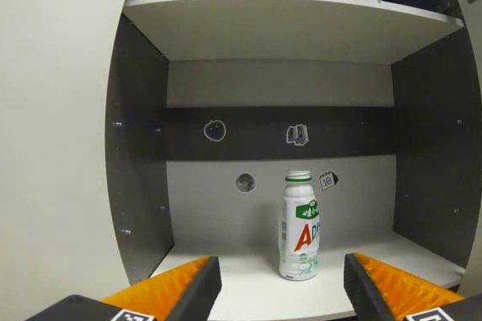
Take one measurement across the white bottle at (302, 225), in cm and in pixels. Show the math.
True size ≈ 6.5 cm
Edge pixels: (278, 225), (321, 226)
Size in the image = √((321 - 278)² + (226 - 225)²) = 43 px
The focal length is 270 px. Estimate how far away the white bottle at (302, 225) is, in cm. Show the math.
Distance from the camera = focal length × true size / size in the image = 270 × 6.5 / 43 = 40.8 cm
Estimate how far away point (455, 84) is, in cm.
35.6
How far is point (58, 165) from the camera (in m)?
0.157
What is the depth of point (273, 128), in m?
0.546
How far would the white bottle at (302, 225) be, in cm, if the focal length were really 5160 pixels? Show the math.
Distance from the camera = focal length × true size / size in the image = 5160 × 6.5 / 43 = 780.0 cm
